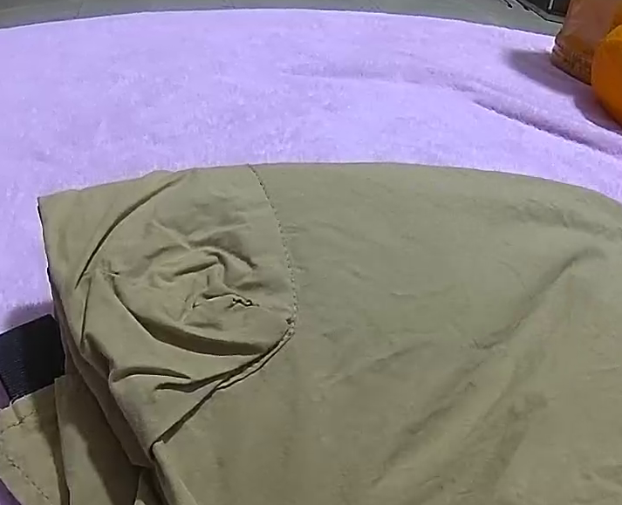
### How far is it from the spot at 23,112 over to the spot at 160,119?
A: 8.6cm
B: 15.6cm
A

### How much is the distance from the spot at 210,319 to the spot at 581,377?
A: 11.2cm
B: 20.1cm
A

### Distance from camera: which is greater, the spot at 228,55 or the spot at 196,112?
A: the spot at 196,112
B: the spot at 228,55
B

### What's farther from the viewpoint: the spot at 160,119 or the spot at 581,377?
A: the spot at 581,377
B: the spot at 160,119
B

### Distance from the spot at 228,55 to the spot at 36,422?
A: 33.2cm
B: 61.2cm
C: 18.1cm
A

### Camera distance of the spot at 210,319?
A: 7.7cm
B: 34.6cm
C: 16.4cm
C

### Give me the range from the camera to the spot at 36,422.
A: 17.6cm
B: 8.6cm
A

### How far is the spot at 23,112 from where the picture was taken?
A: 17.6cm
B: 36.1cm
B

